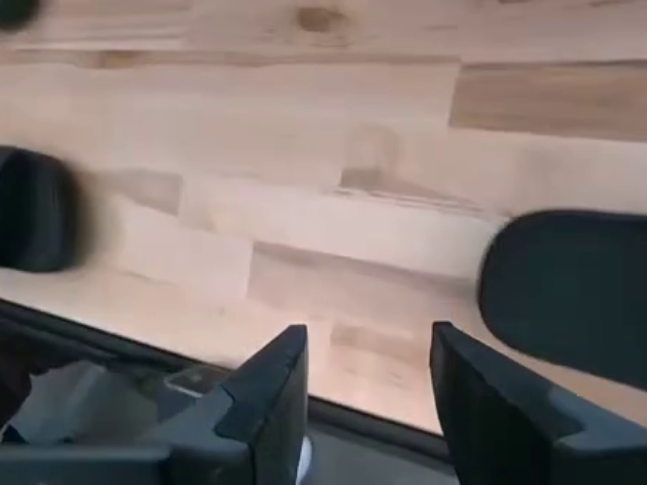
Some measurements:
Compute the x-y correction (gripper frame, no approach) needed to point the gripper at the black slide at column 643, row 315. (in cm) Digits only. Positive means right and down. 14.0, 4.9
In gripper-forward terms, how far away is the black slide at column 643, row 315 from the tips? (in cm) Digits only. 10.9
